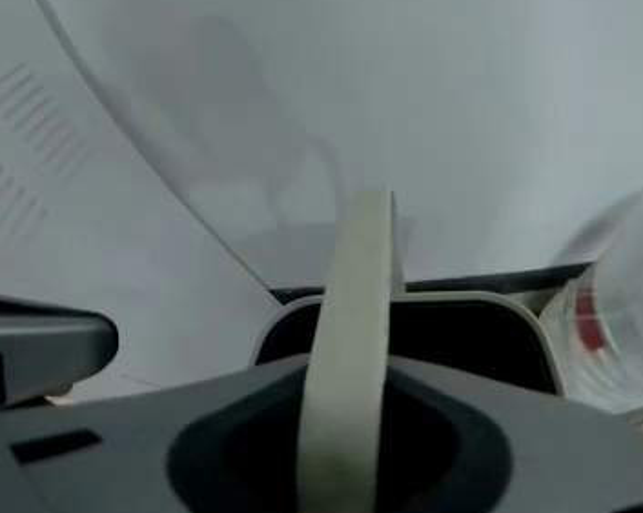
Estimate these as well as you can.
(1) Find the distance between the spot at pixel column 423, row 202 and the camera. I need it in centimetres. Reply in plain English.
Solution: The depth of the spot at pixel column 423, row 202 is 34.6 cm.
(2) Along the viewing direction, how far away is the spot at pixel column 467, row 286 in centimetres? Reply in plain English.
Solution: Relative to the camera, the spot at pixel column 467, row 286 sits at a depth of 53.9 cm.
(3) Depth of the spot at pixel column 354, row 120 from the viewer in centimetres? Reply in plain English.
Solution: In camera coordinates, the spot at pixel column 354, row 120 has a depth of 25.2 cm.
